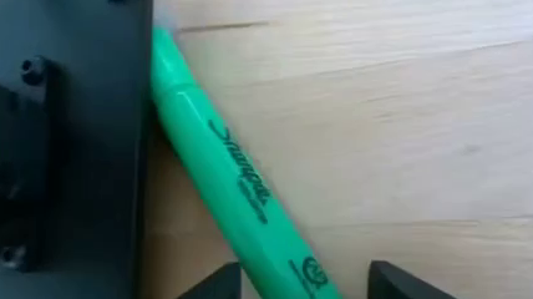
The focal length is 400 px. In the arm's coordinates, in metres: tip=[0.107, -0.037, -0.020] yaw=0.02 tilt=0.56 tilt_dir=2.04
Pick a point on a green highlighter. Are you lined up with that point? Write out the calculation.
Green highlighter: pixel (259, 223)
Where the gripper would land: (294, 278)
Error right in the picture ≈ -0.007 m
Error up in the picture ≈ 0.014 m
Picture right, in the arm's axes = (cos(yaw), sin(yaw)) = (cos(0.02), sin(0.02)) = (1.000, 0.020)
Picture up, in the arm's axes = (-sin(yaw), cos(yaw)) = (-0.020, 1.000)
Move = error right × picture right + error up × picture up = -0.007 × (1.000, 0.020) + 0.014 × (-0.020, 1.000) = (-0.007, 0.014) m
Goal = tip + move = (0.107, -0.037) + (-0.007, 0.014) = (0.100, -0.023) m
Distance to move = √((-0.007)² + 0.014²) = 0.016 m
Lined up (within 0.02 m)? 0.016 < 0.02, so yes
